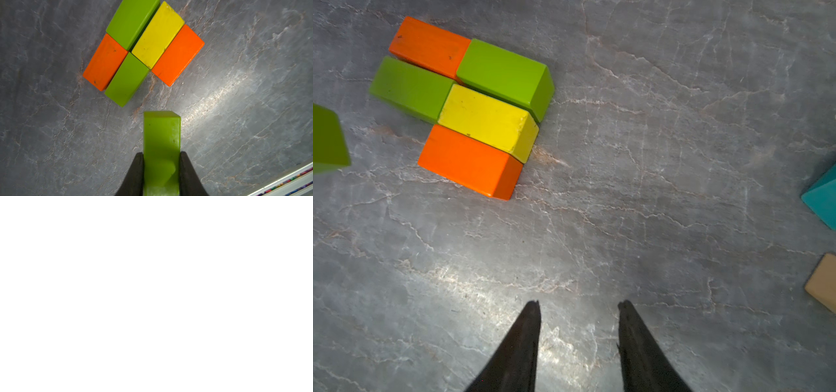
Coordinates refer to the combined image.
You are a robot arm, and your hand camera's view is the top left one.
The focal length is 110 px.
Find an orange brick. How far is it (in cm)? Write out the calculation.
Position in the image: (178, 54)
Opposite edges: (167, 47), (188, 64)
Span in the image = √((188 - 167)² + (64 - 47)²) = 27 px
Physical span ≈ 2.9 cm
Depth = focal length × physical span / span in the image = 110 × 2.9 / 27 = 11.8 cm
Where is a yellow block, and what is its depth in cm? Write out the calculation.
Position in the image: (144, 51)
Opposite edges: (146, 27), (169, 44)
Span in the image = √((169 - 146)² + (44 - 27)²) = 29 px
Physical span ≈ 3.0 cm
Depth = focal length × physical span / span in the image = 110 × 3.0 / 29 = 11.4 cm
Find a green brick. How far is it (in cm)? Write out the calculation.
Position in the image: (162, 132)
Opposite edges: (143, 153), (180, 153)
Span in the image = 180 - 143 = 37 px
Physical span ≈ 2.7 cm
Depth = focal length × physical span / span in the image = 110 × 2.7 / 37 = 8.0 cm
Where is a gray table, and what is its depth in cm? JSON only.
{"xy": [51, 136], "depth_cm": 20.5}
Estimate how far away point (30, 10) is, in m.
0.148
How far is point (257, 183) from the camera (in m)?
0.200
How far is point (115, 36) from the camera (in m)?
0.122
